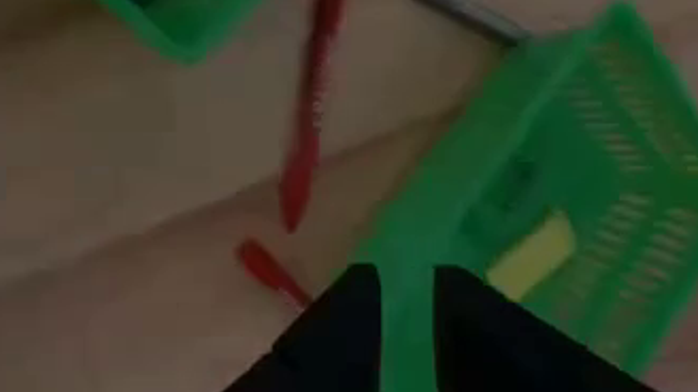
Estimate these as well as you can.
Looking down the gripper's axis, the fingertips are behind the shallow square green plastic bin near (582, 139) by 7.5 inches.
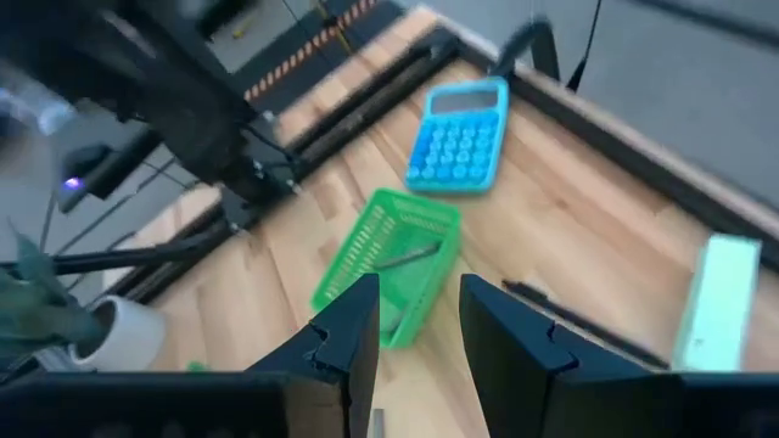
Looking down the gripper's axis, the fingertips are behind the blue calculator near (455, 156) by 14.4 inches.
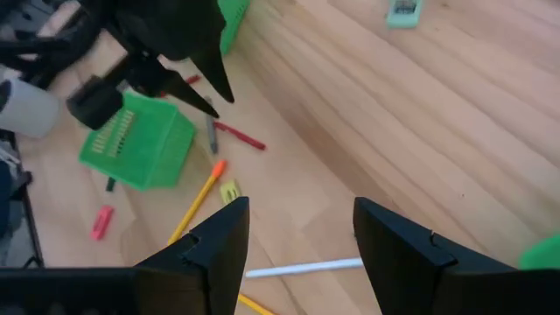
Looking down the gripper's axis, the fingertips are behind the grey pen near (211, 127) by 11.0 inches.
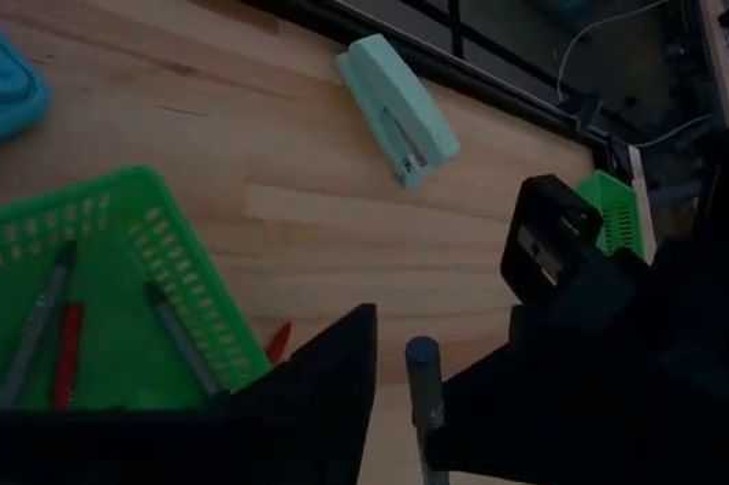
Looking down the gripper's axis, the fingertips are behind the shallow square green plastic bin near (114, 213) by 4.4 inches.
